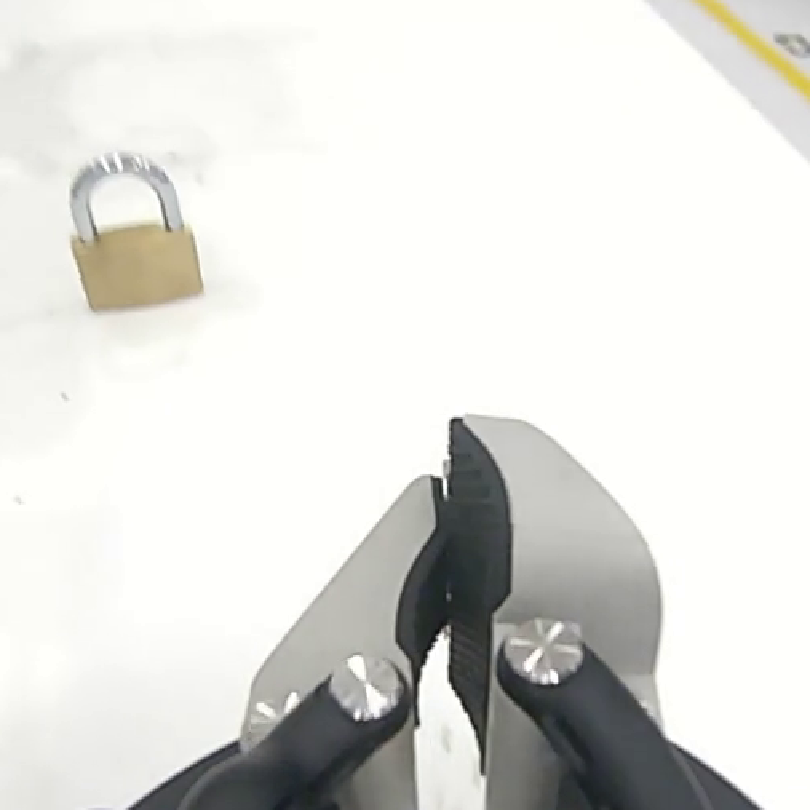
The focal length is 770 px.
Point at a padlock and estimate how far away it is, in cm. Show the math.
Location: (123, 264)
Edges: (73, 242), (180, 218)
Span in pixels = √((180 − 73)² + (242 − 218)²) = 110 px
Physical span ≈ 4.1 cm
Distance = focal length × physical span / span in pixels = 770 × 4.1 / 110 = 28.7 cm
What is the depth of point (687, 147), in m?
0.43
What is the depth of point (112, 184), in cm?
35.0
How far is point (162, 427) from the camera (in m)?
0.27
